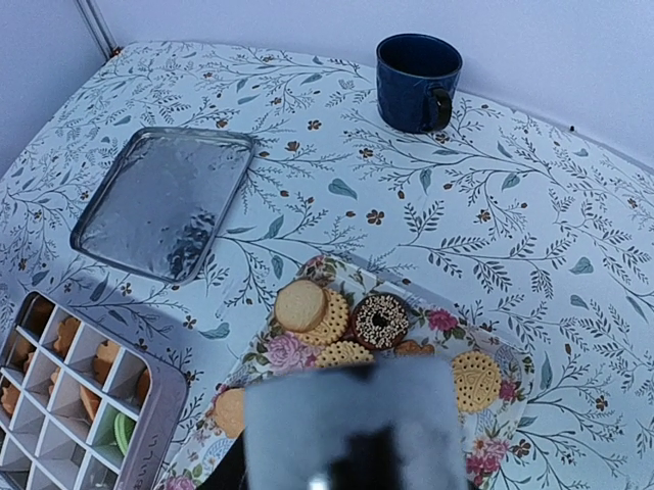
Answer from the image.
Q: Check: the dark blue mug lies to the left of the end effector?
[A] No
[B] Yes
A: A
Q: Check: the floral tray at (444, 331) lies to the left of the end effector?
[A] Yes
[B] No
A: B
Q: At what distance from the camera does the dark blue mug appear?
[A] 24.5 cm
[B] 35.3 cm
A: B
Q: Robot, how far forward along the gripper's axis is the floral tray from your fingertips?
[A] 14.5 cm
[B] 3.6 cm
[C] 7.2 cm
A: A
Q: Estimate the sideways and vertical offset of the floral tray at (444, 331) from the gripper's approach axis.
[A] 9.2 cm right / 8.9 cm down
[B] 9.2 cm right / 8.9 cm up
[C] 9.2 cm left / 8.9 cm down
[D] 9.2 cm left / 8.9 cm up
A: A
